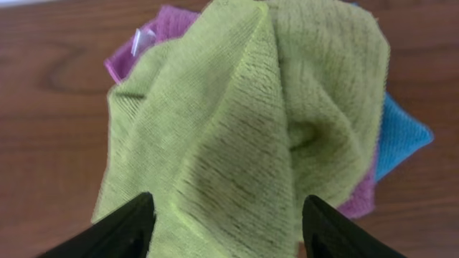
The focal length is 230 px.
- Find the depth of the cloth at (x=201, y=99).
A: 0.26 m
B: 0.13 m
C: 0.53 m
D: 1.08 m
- B
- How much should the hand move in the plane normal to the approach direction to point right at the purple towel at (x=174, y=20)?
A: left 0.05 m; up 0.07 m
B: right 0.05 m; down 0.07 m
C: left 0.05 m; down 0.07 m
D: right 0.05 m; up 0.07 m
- A
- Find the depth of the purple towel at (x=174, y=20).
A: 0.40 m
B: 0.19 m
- B
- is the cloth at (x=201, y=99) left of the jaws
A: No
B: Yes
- B
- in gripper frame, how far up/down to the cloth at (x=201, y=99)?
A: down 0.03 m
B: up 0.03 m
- B
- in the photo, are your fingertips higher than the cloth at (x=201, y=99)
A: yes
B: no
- B
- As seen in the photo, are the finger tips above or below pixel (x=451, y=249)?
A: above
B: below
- A
